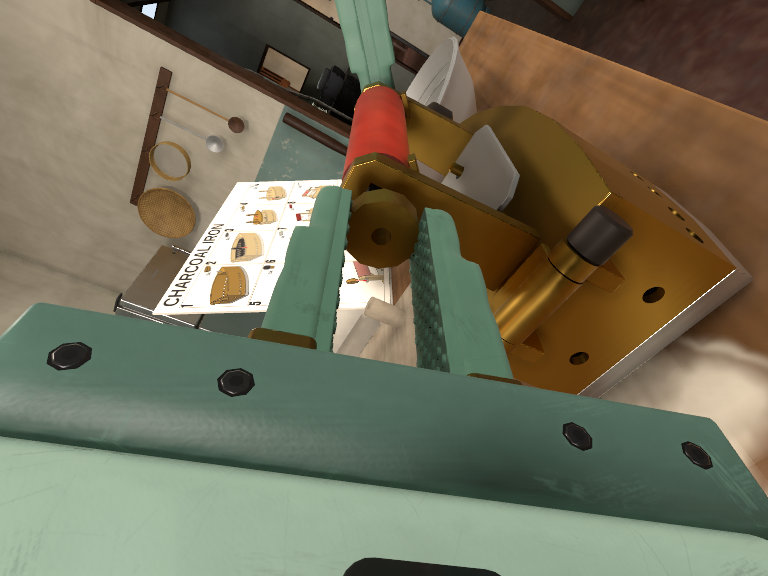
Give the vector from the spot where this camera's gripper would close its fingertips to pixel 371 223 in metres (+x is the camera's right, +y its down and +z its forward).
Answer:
(-0.003, 0.001, -0.009)

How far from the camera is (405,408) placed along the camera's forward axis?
0.062 metres

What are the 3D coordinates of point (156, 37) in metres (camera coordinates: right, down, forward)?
(-1.159, -1.276, 2.234)

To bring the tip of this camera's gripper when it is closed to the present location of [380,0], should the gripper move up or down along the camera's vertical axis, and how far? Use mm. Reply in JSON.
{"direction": "up", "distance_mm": 137}

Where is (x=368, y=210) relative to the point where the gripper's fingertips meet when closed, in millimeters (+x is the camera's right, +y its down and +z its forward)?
(-4, -2, -12)

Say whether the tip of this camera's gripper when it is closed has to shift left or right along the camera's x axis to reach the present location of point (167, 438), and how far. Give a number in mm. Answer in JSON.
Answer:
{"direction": "left", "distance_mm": 24}

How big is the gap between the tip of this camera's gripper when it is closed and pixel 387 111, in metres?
0.087

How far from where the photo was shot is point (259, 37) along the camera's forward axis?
5252 mm

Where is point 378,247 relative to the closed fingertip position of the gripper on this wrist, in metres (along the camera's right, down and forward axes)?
(-0.001, 0.009, -0.003)

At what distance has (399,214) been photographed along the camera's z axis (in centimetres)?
14.0

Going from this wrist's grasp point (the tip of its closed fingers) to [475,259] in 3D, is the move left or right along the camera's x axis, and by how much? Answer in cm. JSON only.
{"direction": "right", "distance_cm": 4.0}

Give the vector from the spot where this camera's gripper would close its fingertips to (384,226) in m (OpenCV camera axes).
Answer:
(0.001, 0.002, -0.008)

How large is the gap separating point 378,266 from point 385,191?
0.085ft

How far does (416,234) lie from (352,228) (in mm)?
21

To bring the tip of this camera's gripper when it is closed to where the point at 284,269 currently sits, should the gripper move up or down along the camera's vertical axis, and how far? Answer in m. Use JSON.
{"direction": "down", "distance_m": 0.018}

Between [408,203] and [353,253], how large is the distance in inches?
0.98

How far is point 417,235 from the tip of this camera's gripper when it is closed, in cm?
1.4

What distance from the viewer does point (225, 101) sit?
7.937ft

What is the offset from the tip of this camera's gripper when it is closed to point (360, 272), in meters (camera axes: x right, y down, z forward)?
(-0.032, 0.000, 0.465)

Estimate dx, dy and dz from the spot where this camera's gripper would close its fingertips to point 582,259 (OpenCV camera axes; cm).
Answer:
(7.0, 1.2, 0.1)
